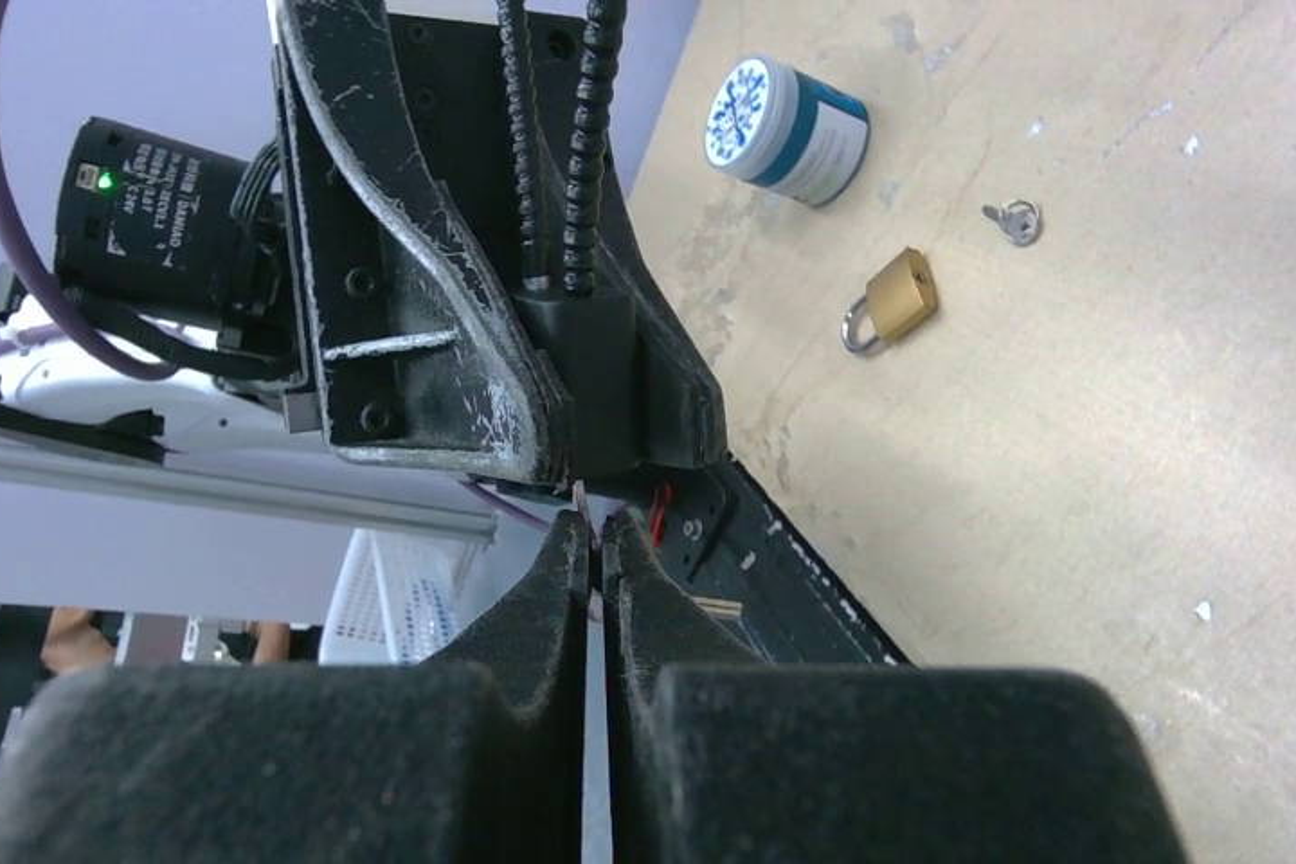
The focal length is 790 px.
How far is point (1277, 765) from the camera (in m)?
0.23
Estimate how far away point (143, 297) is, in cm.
23.2
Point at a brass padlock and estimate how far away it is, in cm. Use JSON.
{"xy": [897, 301], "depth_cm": 38.1}
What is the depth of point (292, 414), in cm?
17.9
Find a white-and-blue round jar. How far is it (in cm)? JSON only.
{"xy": [785, 135], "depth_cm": 41.6}
